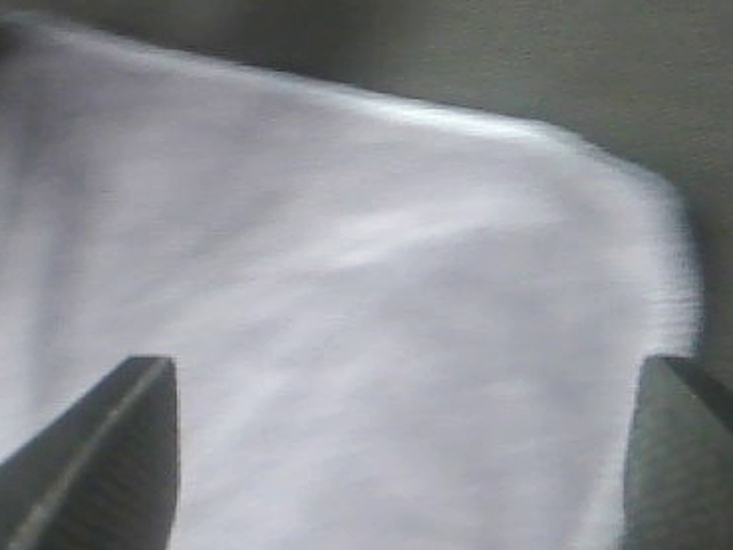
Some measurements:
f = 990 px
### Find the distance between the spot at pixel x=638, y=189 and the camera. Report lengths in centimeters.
It's about 28.3 cm away.

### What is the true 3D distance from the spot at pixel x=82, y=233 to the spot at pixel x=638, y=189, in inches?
The distance is about 7.2 in.

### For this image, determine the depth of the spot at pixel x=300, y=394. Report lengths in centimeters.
Around 30.2 cm.

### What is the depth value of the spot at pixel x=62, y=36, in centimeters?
Looks like 35.9 cm.

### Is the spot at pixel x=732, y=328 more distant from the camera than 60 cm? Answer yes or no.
No

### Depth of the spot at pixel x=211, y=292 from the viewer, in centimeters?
Roughly 31.9 cm from the viewpoint.

